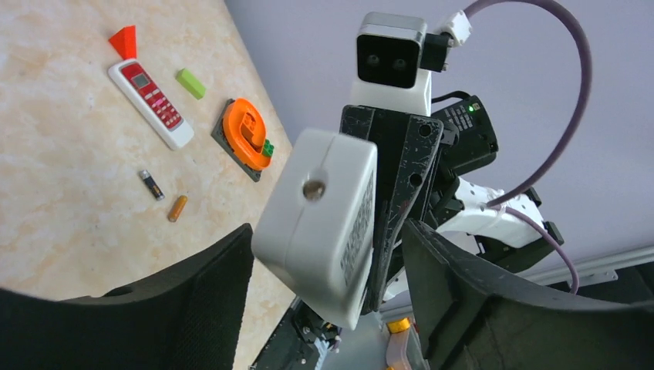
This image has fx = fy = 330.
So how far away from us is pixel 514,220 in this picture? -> Roughly 42.8 centimeters.
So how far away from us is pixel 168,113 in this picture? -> Roughly 48.3 centimeters.
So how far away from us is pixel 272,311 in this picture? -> Roughly 56.0 centimeters.
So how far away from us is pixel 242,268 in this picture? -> Roughly 11.8 centimeters.
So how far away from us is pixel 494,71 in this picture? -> Roughly 76.6 centimeters.
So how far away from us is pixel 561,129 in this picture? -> Roughly 76.1 centimeters.
